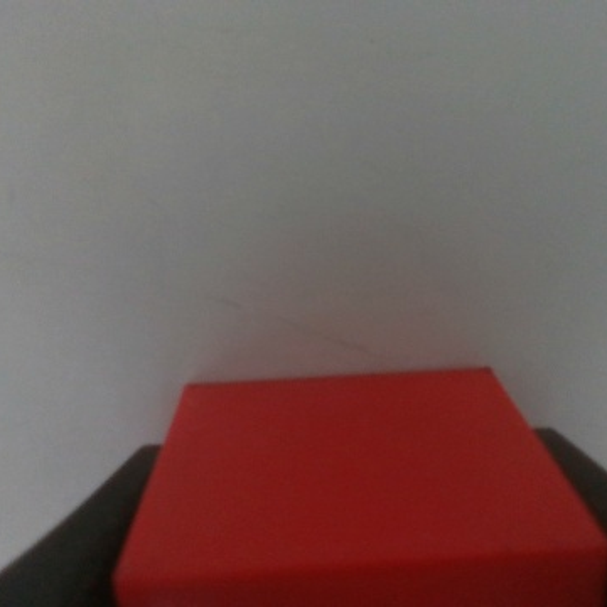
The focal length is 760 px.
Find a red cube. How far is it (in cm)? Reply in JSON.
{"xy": [368, 489], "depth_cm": 9.6}
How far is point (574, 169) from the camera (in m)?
0.12
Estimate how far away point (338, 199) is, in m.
0.12
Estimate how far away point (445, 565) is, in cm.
8.5
